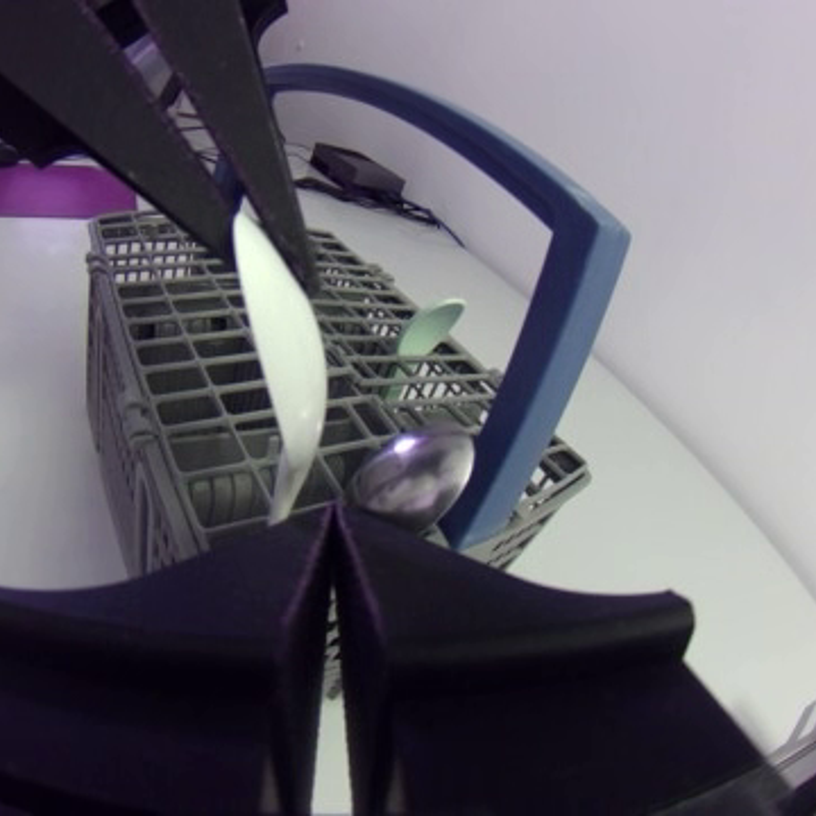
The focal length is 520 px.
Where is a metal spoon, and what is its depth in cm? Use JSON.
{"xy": [418, 479], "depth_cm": 11.1}
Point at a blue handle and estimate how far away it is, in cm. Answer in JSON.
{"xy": [565, 298], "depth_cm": 9.8}
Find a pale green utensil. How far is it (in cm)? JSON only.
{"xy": [429, 329], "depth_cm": 19.6}
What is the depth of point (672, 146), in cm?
51.3
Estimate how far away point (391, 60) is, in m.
1.09
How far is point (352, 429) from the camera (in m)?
0.15
